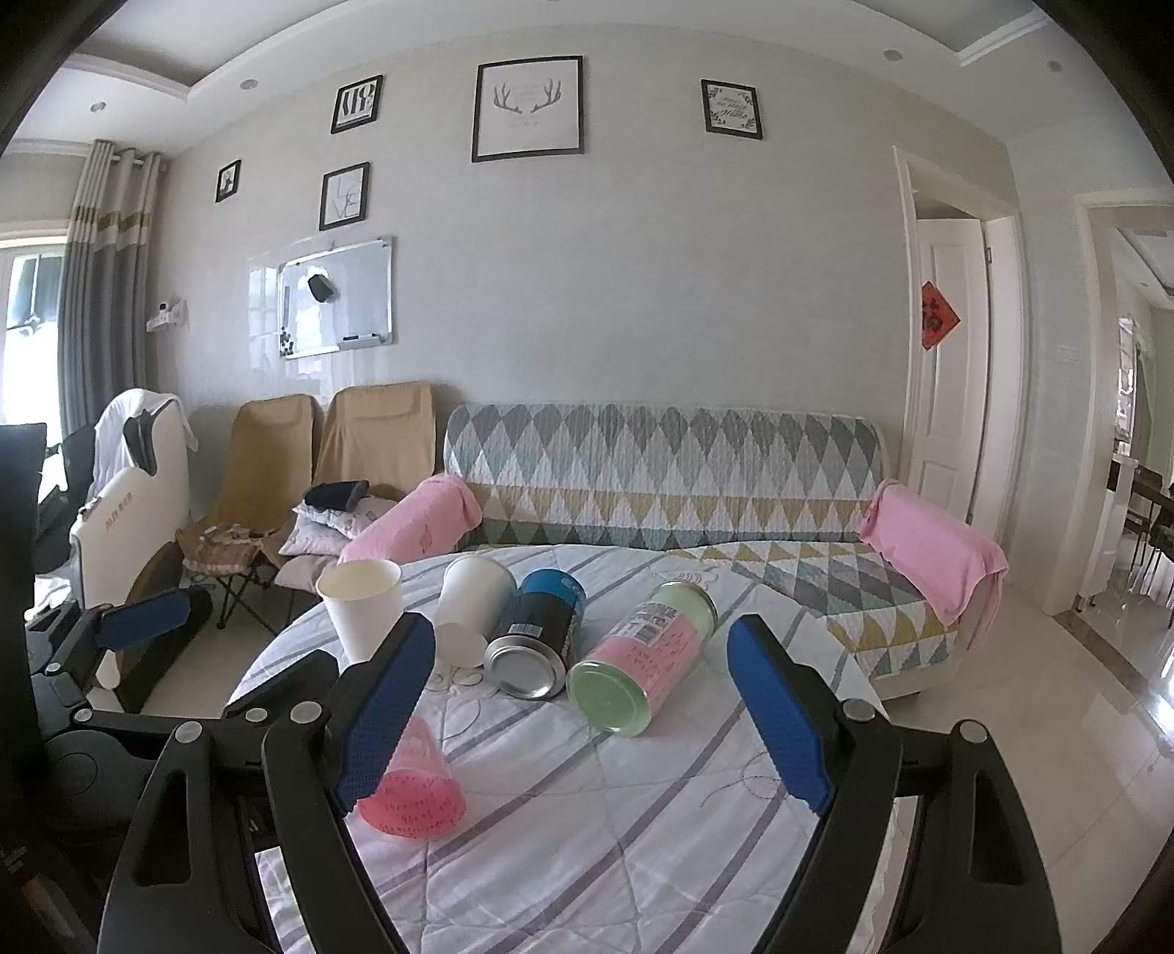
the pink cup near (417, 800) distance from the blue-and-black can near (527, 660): 138 millimetres
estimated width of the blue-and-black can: 57 millimetres
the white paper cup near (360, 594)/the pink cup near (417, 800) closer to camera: the pink cup
